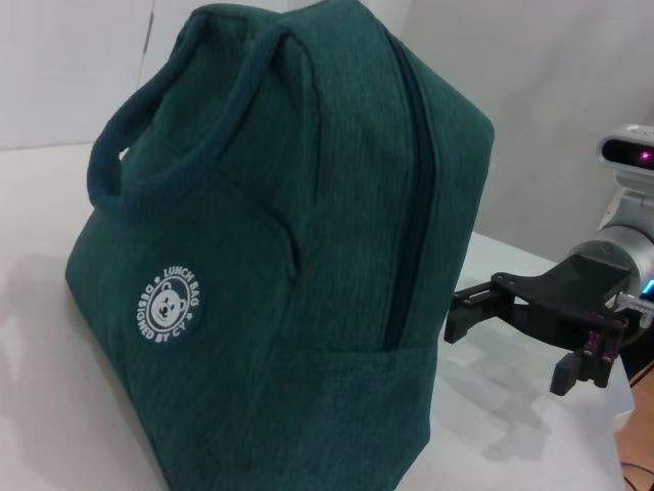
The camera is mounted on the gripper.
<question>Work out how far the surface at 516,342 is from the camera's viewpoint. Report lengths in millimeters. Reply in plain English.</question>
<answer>Seen from the camera, the surface at 516,342 lies at a depth of 544 millimeters.</answer>
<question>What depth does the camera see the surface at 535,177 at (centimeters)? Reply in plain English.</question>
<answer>The range from the camera to the surface at 535,177 is 147.8 centimeters.</answer>
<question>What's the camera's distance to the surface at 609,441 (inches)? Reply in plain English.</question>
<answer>The camera sees the surface at 609,441 at a depth of 17.3 inches.</answer>
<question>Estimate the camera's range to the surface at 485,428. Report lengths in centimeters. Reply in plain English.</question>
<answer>Relative to the camera, the surface at 485,428 sits at a depth of 40.3 centimeters.</answer>
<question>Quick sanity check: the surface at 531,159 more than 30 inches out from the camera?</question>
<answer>yes</answer>
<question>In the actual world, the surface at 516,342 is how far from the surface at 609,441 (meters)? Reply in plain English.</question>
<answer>The surface at 516,342 and the surface at 609,441 sit about 0.122 meters from each other.</answer>
